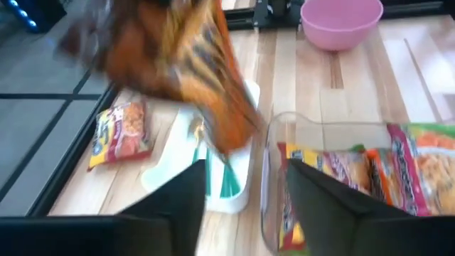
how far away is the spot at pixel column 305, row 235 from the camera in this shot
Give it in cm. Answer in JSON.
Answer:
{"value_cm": 8.6}
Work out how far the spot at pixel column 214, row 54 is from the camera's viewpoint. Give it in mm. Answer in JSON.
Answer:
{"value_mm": 93}
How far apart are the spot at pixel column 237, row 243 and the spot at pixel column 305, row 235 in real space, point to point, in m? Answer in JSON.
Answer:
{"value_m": 0.252}
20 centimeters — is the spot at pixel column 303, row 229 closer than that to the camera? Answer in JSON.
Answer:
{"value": true}
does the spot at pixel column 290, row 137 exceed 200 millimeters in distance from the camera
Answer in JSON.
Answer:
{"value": true}
